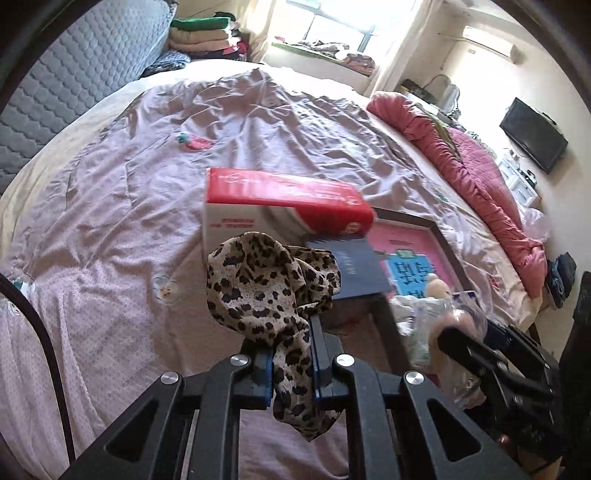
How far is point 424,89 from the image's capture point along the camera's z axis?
2203 mm

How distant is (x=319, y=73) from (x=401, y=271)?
9.679 feet

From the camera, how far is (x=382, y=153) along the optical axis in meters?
0.532

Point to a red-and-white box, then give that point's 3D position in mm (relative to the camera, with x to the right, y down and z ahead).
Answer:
(259,207), at (-29, -44, 190)

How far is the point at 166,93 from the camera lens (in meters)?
0.389

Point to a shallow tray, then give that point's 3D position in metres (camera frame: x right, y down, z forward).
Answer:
(440,236), at (0.286, -0.042, 0.374)

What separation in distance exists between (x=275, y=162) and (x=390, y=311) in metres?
0.300

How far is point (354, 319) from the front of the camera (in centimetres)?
22.7

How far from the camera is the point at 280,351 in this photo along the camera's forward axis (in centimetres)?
8.6

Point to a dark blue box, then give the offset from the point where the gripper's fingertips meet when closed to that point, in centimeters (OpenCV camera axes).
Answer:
(355, 270), offset (5.8, -2.4, 7.5)

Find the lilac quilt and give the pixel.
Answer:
(129, 222)

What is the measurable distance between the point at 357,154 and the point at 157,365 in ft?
1.938

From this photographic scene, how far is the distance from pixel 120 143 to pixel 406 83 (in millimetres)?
3545

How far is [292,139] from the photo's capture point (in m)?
0.444

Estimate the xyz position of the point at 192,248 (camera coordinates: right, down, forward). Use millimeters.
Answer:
(-109, -10, 228)

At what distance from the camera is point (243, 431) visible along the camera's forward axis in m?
0.140

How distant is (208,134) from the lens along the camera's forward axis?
1.262 ft

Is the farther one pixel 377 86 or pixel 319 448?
pixel 377 86

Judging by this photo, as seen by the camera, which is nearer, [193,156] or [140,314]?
[140,314]

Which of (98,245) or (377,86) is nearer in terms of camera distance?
(98,245)

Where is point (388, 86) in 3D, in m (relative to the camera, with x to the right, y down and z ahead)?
(1.255, -2.278, 2.170)

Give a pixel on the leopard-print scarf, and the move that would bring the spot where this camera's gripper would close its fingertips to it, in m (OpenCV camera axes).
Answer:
(266, 284), offset (-0.012, -0.023, -0.030)
